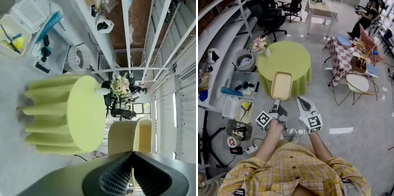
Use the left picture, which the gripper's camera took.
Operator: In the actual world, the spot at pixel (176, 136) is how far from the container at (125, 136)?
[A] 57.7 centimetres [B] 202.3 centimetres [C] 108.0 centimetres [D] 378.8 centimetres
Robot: D
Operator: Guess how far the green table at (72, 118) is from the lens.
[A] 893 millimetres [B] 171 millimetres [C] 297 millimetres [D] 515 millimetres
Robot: D
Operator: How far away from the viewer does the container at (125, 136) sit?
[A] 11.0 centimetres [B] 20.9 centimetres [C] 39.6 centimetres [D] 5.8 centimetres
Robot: A
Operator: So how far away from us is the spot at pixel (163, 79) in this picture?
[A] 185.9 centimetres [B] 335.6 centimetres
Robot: B
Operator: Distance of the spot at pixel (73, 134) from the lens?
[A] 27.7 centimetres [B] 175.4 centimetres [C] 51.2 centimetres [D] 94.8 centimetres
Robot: C
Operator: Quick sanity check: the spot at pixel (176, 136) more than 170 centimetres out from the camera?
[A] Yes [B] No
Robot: A
